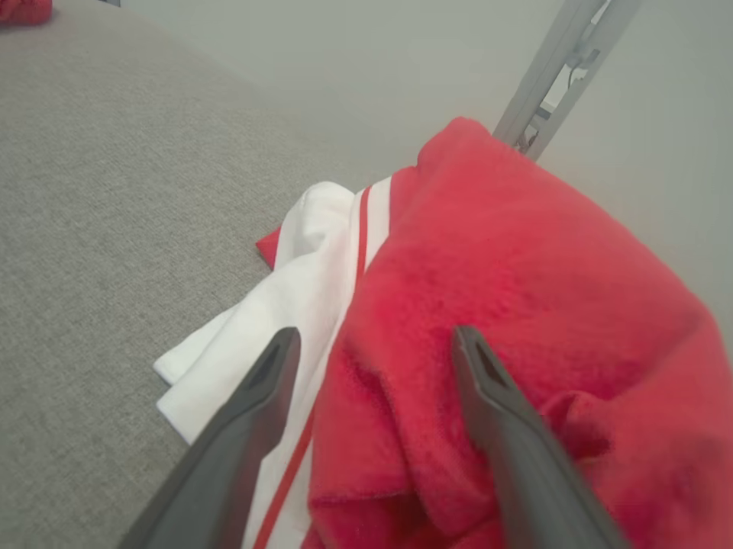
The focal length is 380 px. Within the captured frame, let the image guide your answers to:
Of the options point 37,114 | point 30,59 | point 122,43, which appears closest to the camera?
point 37,114

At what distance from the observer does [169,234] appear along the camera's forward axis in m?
0.179

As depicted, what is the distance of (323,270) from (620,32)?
1.574 ft

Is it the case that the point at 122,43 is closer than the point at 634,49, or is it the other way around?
the point at 122,43

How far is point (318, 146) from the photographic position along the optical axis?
1.027 ft

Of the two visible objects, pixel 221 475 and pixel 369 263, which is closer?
pixel 221 475

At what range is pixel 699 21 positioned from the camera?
0.372 meters

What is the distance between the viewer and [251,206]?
215 mm

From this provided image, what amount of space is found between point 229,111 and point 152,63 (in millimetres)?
93

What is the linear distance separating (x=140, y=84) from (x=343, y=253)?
0.808ft

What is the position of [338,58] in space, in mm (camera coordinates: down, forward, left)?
(-339, 613, 44)

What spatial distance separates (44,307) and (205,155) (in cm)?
13.4

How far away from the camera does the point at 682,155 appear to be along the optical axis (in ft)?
1.368

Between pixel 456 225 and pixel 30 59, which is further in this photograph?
pixel 30 59

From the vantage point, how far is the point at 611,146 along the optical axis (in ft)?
1.495

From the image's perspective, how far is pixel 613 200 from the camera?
1.554 feet

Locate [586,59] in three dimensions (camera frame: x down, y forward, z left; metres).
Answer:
(-0.246, 0.440, -0.251)

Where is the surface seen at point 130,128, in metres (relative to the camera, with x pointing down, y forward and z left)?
(-0.089, 0.236, 0.144)

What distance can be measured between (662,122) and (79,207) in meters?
0.540

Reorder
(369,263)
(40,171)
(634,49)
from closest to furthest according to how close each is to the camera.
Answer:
1. (369,263)
2. (40,171)
3. (634,49)

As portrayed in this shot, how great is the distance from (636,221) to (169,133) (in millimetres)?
513

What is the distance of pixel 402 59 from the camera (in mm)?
555

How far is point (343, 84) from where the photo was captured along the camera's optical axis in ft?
2.052
